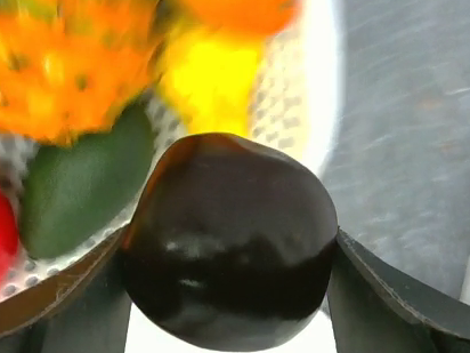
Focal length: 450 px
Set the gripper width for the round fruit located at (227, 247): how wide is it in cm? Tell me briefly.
Maybe 6.1 cm.
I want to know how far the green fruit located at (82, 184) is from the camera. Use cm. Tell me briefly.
Close to 22.5 cm.
